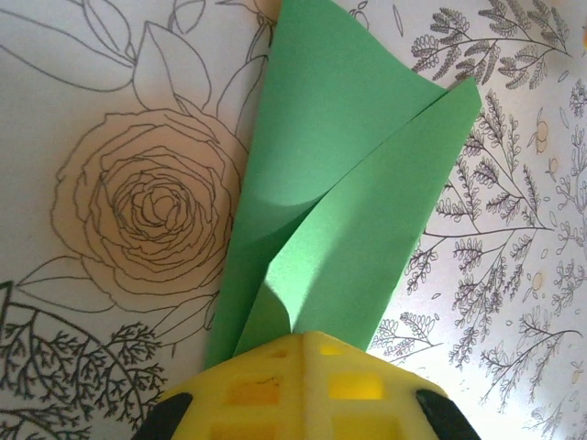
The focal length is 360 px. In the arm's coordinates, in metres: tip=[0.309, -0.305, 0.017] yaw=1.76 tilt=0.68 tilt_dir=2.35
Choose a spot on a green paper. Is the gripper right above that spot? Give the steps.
Green paper: at (337, 98)
Going straight down, the gripper lands at: (298, 348)
Offset right in the image ≈ 0.008 m
Offset up in the image ≈ 0.065 m
Image right, in the arm's axes = (cos(yaw), sin(yaw)) = (cos(1.76), sin(1.76)) = (-0.188, 0.982)
Image up, in the arm's axes = (-sin(yaw), cos(yaw)) = (-0.982, -0.188)
Move = offset right × image right + offset up × image up = 0.008 × (-0.188, 0.982) + 0.065 × (-0.982, -0.188) = (-0.065, -0.004) m
Target = tip + move = (0.309, -0.305) + (-0.065, -0.004) = (0.244, -0.309) m
Length of the move = √((-0.065)² + (-0.004)²) = 0.065 m
Lined up (within 0.02 m)? 0.065 ≥ 0.02, so no
